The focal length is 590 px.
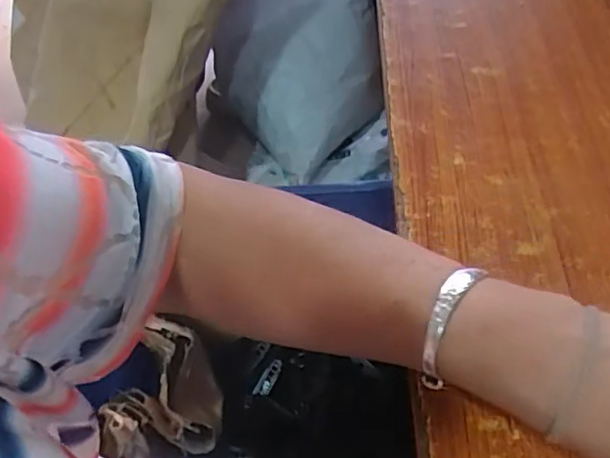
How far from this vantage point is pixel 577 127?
0.387 m

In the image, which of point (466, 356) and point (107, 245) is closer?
point (466, 356)

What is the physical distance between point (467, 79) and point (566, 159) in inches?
3.69

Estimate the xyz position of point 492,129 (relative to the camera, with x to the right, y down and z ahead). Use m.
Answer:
(0.128, -0.067, 0.394)

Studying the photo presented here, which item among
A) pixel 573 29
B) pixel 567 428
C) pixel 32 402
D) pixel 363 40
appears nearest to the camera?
pixel 567 428

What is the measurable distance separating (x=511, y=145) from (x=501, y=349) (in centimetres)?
19.7

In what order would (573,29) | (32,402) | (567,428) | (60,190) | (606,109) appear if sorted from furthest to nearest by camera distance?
(573,29)
(606,109)
(32,402)
(60,190)
(567,428)

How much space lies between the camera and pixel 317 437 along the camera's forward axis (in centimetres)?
82.9

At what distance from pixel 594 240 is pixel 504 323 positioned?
0.438 feet

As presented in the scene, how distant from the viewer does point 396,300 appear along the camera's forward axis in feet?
0.830

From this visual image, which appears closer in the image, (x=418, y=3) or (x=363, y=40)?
(x=418, y=3)

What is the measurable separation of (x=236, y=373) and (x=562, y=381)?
695 millimetres

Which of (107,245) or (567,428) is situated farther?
(107,245)

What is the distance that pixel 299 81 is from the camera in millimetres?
988

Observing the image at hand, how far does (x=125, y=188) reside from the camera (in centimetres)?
27.9

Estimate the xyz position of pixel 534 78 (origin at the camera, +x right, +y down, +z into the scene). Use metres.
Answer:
(0.166, -0.109, 0.419)

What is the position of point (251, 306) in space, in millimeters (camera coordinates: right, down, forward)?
(-26, 37, 291)

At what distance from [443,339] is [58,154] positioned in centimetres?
18.6

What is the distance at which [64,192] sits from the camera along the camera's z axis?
0.847 feet

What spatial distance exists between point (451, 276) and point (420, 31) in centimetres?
27.8

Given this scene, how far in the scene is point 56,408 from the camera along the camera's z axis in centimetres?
29.7

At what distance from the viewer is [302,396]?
0.852 m

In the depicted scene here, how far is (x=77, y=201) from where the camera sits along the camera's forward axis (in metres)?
0.260
